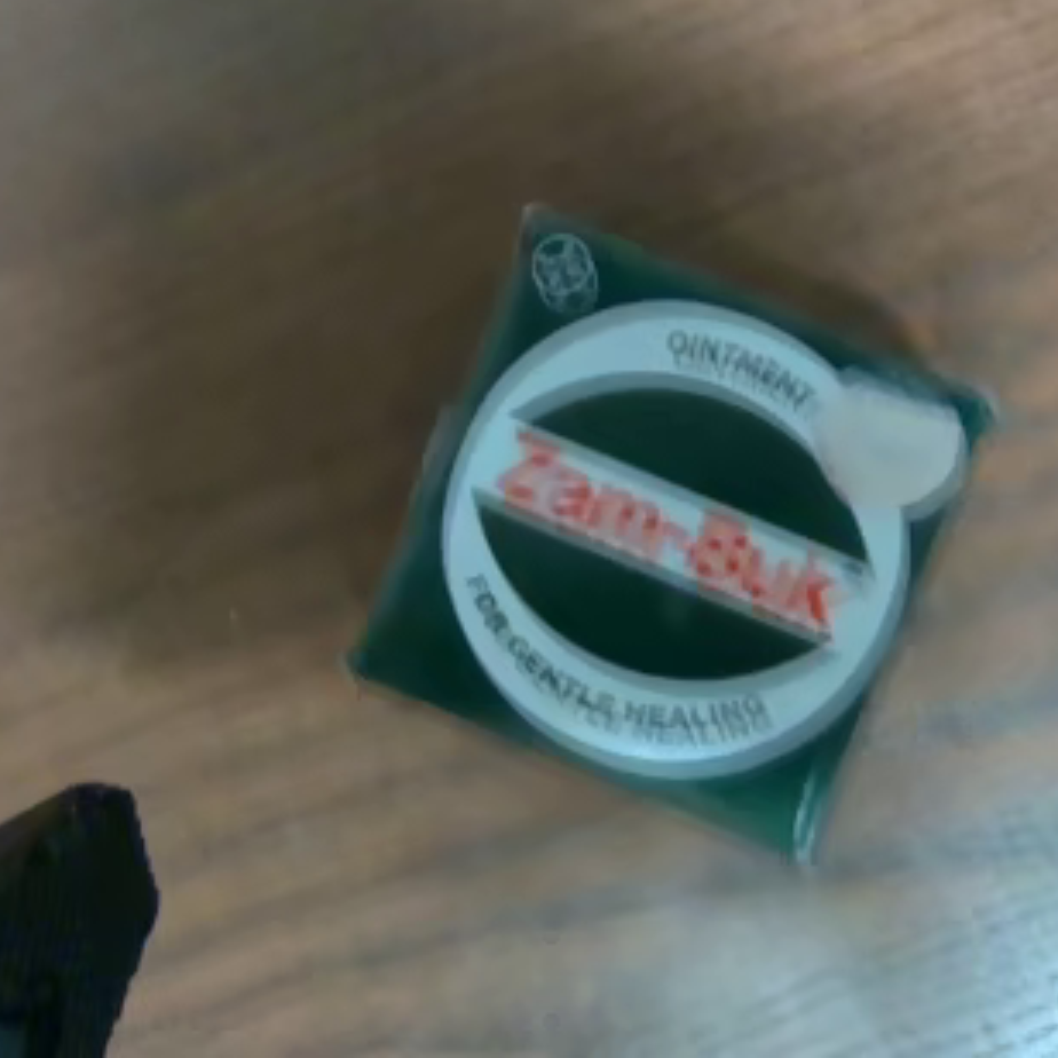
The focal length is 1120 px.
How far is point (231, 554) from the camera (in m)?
0.169
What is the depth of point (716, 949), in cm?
16.1
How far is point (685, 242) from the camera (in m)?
0.166
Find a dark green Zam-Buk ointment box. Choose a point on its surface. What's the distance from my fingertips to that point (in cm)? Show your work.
Where the fingertips would meet: pixel (641, 838), depth ≈ 9.5 cm
Dark green Zam-Buk ointment box: pixel (692, 475), depth ≈ 13.7 cm
Ahead = object depth - fingertip depth = 13.7 - 9.5 = 4.2 cm
Right of the fingertips ≈ 0.6 cm
Down from the fingertips ≈ -3.0 cm
Total distance = √(ahead² + right² + down²) = √(4.2² + 0.6² + (-3.0)²) = 5.2 cm
